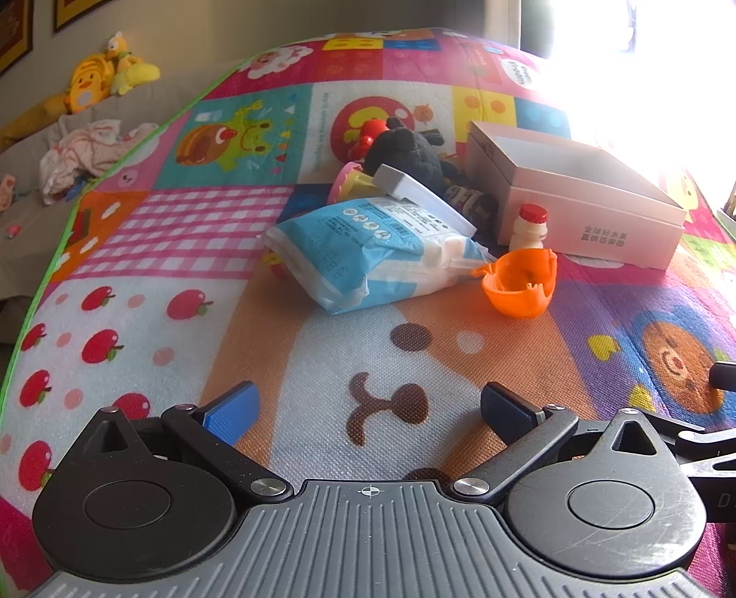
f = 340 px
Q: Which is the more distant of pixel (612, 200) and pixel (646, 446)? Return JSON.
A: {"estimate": "pixel (612, 200)"}
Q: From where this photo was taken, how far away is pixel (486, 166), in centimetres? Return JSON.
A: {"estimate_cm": 29.6}
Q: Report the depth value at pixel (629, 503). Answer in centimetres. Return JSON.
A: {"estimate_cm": 4.4}
